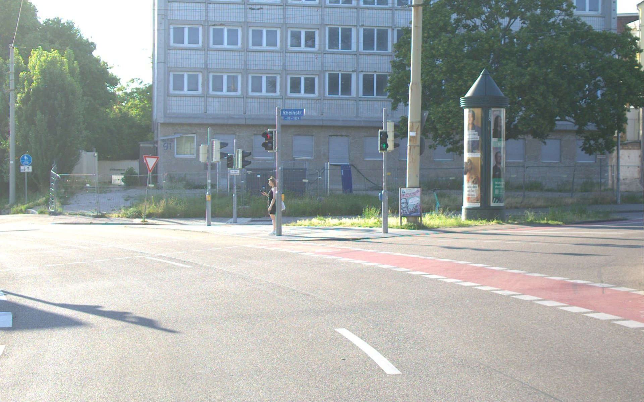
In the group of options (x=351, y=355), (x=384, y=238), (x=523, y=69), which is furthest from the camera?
(x=523, y=69)

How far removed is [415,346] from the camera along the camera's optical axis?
35.1 ft

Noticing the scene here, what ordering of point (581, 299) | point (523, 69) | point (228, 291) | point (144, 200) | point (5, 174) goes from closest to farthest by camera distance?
point (581, 299), point (228, 291), point (523, 69), point (144, 200), point (5, 174)

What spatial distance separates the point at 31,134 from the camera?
68.1 meters

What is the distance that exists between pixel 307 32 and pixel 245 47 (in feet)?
12.5

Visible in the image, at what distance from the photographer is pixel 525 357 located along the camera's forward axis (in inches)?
395

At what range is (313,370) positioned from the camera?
939 cm

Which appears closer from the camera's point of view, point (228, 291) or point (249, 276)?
point (228, 291)

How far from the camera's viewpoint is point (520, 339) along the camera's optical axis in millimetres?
11009

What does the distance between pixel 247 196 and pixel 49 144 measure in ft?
57.2

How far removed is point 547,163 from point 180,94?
2270cm

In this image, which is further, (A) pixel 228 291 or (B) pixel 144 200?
(B) pixel 144 200

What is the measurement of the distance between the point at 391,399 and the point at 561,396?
1.24m

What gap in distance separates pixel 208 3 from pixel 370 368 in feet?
194

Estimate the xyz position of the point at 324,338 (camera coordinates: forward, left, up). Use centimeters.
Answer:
(1126, -5, -138)

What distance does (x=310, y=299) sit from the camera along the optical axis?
14701 mm

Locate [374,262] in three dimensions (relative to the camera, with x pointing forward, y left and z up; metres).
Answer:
(20.54, -0.97, -1.17)

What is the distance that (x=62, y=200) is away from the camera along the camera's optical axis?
59790 millimetres

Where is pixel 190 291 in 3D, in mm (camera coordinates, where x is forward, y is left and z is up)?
(15976, 1803, -1309)

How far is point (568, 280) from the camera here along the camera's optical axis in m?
17.0

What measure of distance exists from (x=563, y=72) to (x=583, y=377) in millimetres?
42737

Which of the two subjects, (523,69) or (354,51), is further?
(354,51)

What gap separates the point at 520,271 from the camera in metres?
18.7
